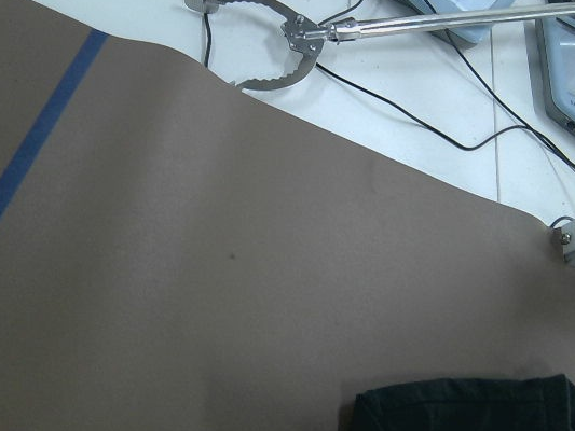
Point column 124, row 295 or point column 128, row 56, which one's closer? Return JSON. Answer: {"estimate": "point column 124, row 295"}
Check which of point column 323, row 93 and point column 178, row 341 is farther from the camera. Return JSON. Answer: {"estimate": "point column 323, row 93"}
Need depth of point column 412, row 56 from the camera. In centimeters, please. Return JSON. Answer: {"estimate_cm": 60.9}
